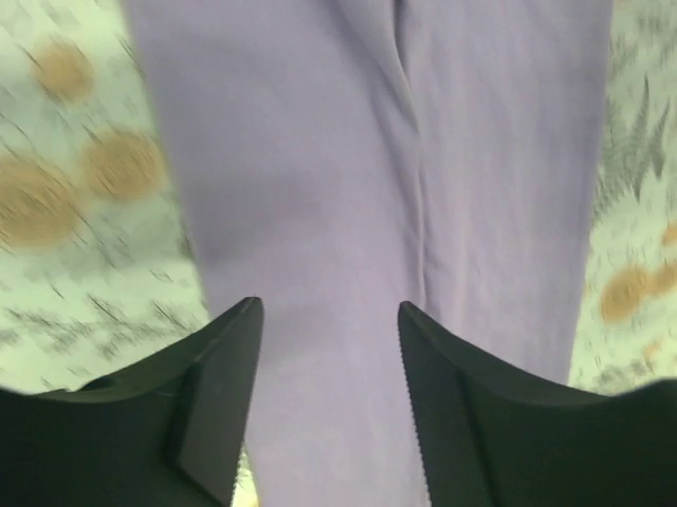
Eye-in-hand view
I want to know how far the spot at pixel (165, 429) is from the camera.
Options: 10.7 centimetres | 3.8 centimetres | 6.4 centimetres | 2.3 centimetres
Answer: 6.4 centimetres
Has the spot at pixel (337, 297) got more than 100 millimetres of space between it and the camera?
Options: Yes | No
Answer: Yes
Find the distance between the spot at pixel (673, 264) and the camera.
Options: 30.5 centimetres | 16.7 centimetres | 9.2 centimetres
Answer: 30.5 centimetres
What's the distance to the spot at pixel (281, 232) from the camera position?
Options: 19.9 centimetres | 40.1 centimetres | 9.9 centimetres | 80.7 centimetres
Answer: 19.9 centimetres
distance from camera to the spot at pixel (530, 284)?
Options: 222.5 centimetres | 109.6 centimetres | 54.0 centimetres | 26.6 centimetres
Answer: 26.6 centimetres
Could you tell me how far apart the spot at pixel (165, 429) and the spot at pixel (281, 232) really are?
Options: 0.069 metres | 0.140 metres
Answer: 0.140 metres
